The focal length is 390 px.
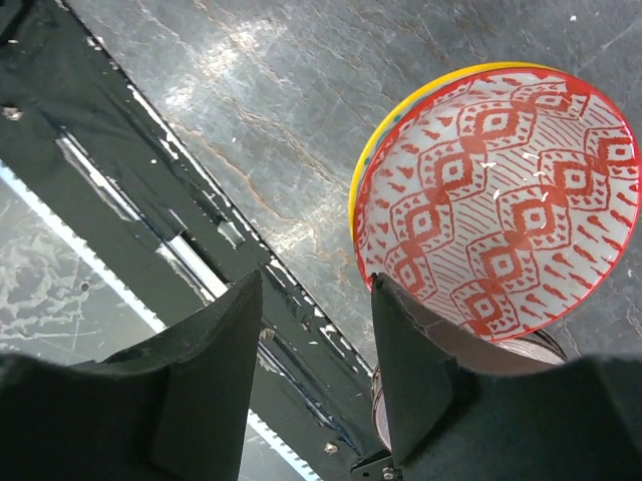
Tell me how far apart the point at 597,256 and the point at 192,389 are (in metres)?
0.179

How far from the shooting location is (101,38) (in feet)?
0.762

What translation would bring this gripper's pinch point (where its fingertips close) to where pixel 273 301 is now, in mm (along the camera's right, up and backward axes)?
(-34, -28, -145)

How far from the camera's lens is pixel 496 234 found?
206mm

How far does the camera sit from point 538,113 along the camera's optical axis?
0.165 meters

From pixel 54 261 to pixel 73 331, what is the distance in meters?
0.067

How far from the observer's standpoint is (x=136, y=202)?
10.74 inches

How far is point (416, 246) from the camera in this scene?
20.7 centimetres

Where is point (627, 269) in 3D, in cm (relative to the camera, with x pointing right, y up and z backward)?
(19.7, -1.8, -24.9)

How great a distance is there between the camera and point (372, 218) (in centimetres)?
18.3

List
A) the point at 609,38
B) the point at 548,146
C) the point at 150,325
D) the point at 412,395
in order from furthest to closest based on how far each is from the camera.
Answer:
1. the point at 150,325
2. the point at 609,38
3. the point at 548,146
4. the point at 412,395

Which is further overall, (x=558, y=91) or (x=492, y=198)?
(x=492, y=198)

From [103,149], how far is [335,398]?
10.08 inches

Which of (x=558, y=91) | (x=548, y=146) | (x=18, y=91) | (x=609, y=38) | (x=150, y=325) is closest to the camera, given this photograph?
(x=558, y=91)

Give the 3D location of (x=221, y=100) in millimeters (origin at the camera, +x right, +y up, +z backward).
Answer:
(-61, 86, -239)

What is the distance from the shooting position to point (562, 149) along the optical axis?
0.174m

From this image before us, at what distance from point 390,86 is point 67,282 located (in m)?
0.282

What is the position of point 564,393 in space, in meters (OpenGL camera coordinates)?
(0.024, -0.015, -0.039)

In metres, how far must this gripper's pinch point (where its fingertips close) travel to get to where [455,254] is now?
0.096

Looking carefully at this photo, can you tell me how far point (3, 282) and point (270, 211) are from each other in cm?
23.7

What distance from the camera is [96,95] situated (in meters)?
0.245

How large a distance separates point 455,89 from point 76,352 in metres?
0.361

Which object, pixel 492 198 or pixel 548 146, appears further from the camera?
pixel 492 198

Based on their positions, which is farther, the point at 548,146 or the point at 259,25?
the point at 259,25

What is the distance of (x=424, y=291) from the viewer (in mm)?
199

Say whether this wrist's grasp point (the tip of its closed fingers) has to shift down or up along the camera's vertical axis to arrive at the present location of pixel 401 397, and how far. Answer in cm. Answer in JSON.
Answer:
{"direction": "down", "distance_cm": 2.2}

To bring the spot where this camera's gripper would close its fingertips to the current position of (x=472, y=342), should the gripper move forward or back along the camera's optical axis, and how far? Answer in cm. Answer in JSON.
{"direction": "back", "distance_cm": 6.6}
